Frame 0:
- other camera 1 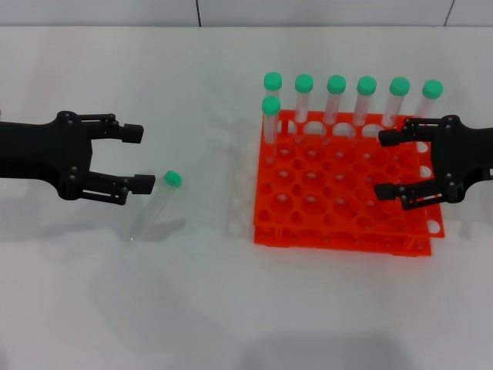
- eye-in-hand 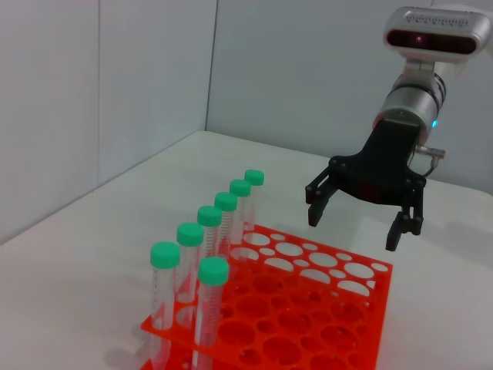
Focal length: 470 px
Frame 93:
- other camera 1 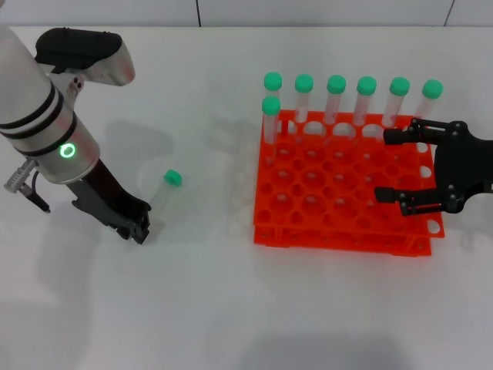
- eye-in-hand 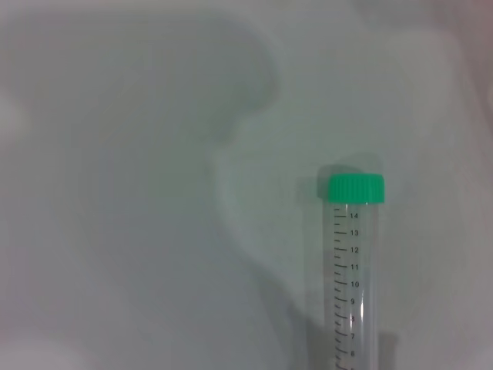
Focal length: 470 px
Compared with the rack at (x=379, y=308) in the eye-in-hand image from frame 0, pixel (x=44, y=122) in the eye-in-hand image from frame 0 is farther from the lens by 12 cm.
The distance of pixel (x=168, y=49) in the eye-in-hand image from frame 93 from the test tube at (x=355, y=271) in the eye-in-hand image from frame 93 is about 11 cm.
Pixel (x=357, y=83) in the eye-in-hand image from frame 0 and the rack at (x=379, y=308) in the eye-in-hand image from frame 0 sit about 56 cm from each other.
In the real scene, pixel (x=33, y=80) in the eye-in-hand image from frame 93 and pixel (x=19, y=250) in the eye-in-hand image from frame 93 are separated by 6 cm, point to point.
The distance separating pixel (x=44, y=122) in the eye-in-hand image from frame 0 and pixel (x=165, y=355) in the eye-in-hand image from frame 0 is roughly 32 cm.
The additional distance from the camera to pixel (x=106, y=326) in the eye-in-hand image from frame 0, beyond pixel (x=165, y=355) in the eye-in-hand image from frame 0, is 6 cm.
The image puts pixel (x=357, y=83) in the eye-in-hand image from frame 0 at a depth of 88 cm.
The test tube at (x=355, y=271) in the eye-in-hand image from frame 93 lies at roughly 18 cm from the camera.
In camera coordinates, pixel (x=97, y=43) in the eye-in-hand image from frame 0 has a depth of 60 cm.
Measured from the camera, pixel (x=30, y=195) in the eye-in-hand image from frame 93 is 17 cm away.
